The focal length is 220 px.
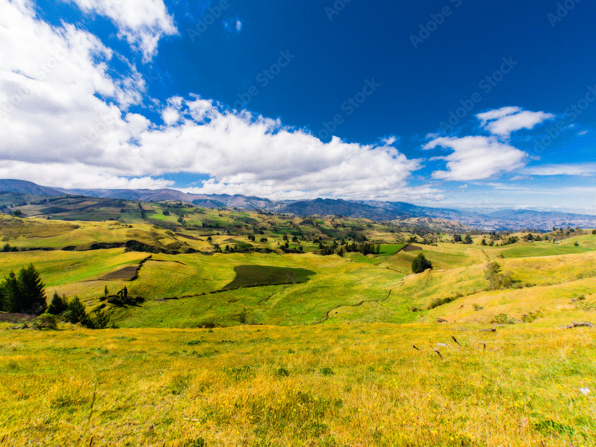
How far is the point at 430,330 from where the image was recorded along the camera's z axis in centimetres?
2656

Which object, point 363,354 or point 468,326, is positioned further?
point 468,326

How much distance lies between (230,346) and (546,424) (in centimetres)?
2318

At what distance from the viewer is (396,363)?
13.8 metres

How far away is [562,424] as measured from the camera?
641 centimetres

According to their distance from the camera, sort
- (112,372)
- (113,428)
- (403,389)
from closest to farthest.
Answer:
(113,428) → (403,389) → (112,372)

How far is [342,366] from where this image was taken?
14.1m

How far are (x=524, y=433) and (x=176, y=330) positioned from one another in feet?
136

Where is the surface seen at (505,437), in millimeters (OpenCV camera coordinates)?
(5551, 5787, 6010)

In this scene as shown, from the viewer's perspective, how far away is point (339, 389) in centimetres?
996

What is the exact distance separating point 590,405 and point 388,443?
22.1 feet

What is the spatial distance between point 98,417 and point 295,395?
702 centimetres

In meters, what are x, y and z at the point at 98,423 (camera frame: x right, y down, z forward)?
(-6.63, 6.68, 7.17)

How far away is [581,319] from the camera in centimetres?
2132

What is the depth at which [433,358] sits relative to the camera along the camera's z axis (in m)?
14.0

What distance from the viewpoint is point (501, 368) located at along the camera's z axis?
35.9 feet

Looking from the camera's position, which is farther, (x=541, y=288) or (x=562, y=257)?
(x=562, y=257)

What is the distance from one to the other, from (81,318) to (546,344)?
6419 centimetres

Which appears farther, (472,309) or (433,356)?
(472,309)

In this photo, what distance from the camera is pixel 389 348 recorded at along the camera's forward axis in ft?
61.8

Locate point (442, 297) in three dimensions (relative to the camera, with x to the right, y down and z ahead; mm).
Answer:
(32383, 17193, 50409)

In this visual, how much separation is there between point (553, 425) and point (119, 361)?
71.1ft

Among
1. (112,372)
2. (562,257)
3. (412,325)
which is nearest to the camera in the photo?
(112,372)
